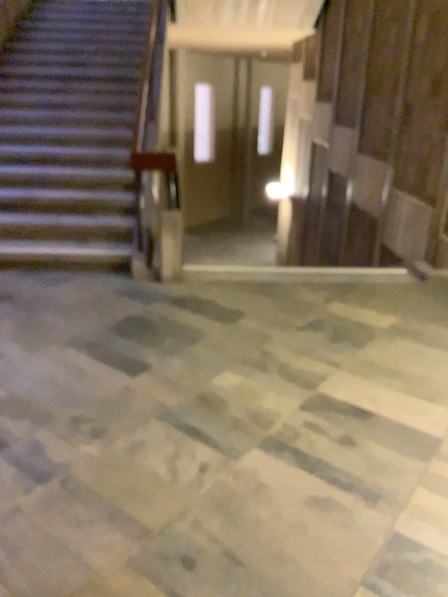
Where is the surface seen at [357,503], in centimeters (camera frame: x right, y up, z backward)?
(47, -75, -179)

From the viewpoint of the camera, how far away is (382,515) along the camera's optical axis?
5.73ft

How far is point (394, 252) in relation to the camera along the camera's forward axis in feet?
15.9

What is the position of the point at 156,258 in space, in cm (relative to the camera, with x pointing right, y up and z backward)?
(-50, 25, -378)

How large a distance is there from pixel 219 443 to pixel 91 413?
0.60 m

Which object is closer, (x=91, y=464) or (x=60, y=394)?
(x=91, y=464)

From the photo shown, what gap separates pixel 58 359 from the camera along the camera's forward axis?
8.84 ft

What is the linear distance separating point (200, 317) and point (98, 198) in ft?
6.26

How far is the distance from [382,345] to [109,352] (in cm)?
157

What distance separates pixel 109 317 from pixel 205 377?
95 cm

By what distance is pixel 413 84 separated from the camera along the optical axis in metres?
4.53

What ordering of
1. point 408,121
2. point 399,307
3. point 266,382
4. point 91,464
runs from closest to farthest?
point 91,464 < point 266,382 < point 399,307 < point 408,121

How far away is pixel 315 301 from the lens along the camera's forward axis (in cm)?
359

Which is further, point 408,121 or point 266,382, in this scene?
point 408,121

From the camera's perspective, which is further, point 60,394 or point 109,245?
point 109,245

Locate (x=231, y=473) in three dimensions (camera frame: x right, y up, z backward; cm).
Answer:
(3, -69, -192)

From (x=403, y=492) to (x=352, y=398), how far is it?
61 centimetres

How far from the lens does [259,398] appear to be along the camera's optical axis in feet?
7.89

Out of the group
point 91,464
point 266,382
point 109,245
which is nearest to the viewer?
point 91,464

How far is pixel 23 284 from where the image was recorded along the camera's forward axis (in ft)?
12.3

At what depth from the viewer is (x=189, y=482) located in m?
1.87

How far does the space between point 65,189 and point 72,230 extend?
23.0 inches

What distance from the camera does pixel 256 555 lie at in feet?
5.18
